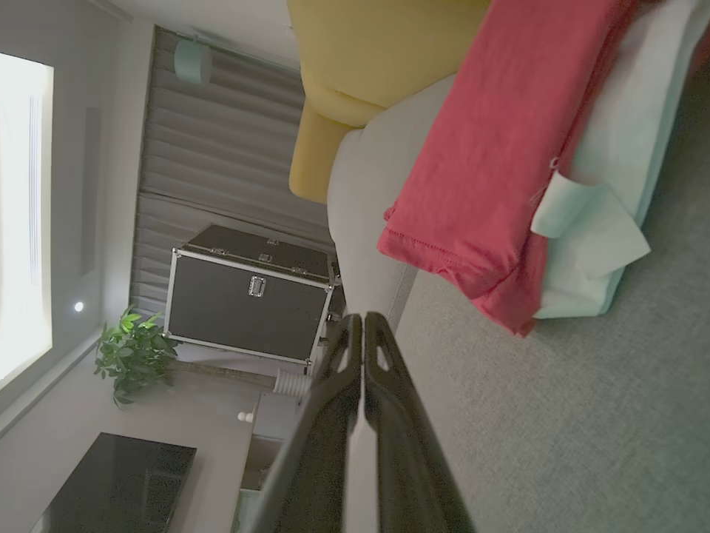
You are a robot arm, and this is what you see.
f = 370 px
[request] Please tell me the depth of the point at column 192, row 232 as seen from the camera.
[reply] 12 feet
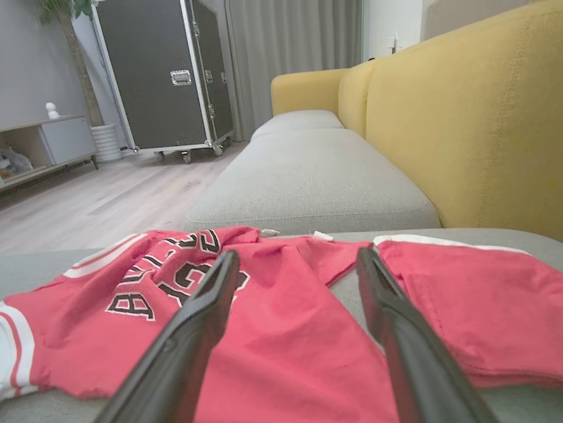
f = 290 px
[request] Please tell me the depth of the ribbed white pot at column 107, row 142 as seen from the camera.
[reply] 10 feet
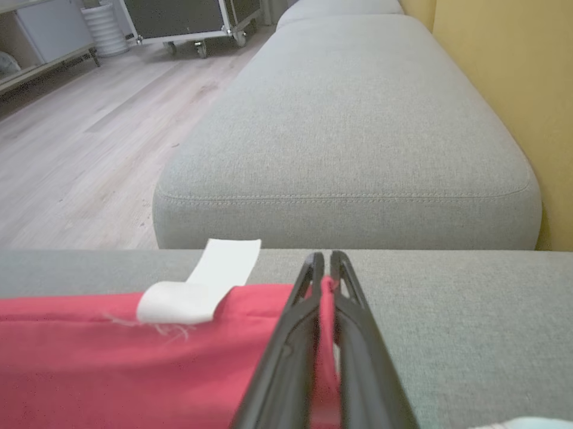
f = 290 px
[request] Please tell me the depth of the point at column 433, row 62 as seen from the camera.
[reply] 2 feet
